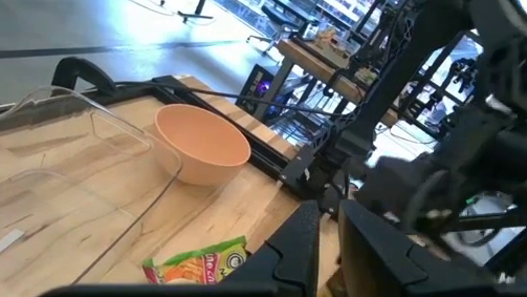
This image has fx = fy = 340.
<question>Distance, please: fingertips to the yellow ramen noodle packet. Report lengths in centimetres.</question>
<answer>~29.3cm</answer>
